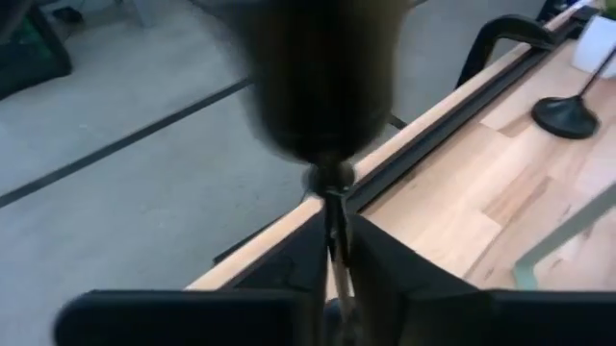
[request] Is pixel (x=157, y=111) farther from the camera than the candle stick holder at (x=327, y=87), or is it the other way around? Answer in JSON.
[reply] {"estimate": "pixel (x=157, y=111)"}
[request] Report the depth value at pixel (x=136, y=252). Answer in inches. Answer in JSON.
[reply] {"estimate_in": 48.5}
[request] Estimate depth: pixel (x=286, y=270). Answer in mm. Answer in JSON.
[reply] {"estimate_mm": 66}
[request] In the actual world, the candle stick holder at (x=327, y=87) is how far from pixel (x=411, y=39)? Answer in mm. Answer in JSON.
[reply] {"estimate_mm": 2616}
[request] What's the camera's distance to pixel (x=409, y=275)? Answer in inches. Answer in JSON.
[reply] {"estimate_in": 2.5}
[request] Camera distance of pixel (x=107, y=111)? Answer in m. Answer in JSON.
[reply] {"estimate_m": 1.831}
